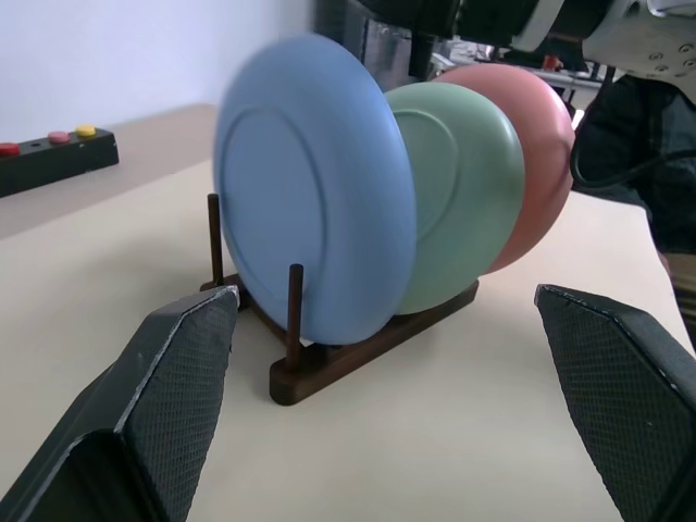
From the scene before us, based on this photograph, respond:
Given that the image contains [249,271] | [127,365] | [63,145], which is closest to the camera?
[127,365]

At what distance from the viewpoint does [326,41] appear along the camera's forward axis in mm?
200

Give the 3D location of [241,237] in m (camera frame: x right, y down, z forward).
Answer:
(-0.064, -0.016, 0.262)

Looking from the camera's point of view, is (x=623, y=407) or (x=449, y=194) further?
(x=449, y=194)

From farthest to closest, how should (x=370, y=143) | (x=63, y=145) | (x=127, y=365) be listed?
(x=63, y=145) → (x=370, y=143) → (x=127, y=365)

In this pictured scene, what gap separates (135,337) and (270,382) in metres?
0.201

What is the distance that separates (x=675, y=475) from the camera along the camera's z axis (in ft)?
0.197

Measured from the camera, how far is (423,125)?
245mm

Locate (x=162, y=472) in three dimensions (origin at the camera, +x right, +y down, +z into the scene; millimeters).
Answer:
(-28, 31, 63)

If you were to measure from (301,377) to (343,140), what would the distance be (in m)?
0.144

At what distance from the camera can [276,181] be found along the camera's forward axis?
217 mm

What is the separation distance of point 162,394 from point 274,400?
0.692 feet

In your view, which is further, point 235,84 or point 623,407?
point 235,84

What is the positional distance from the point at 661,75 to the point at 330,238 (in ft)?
0.736

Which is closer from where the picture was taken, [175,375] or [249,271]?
[175,375]

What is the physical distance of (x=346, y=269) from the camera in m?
0.198

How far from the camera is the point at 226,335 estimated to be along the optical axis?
96mm

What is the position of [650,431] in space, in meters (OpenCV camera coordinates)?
(0.046, 0.025, 0.064)

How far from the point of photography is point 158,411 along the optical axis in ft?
0.207

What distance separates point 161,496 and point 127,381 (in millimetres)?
18

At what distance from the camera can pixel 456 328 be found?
0.339 m

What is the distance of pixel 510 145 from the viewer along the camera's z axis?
9.34 inches

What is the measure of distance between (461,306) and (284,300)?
17.2 centimetres
